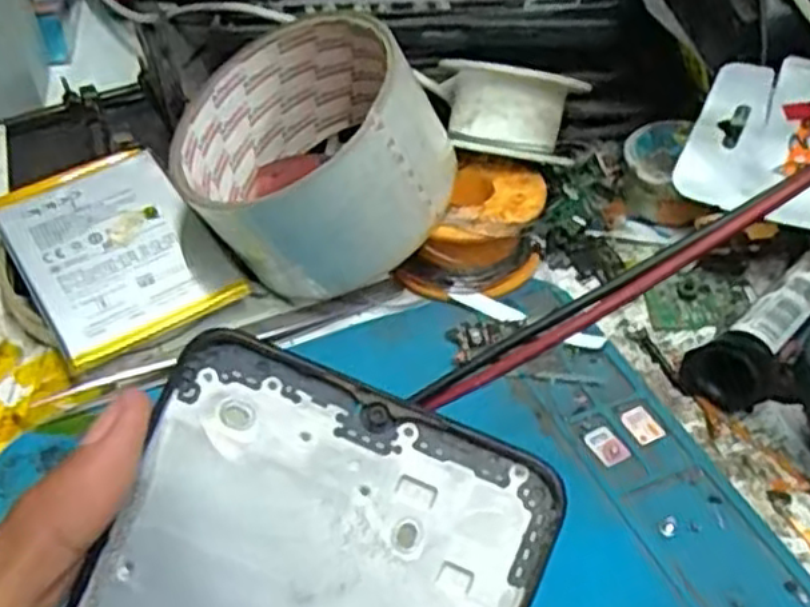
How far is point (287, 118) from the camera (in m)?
0.271
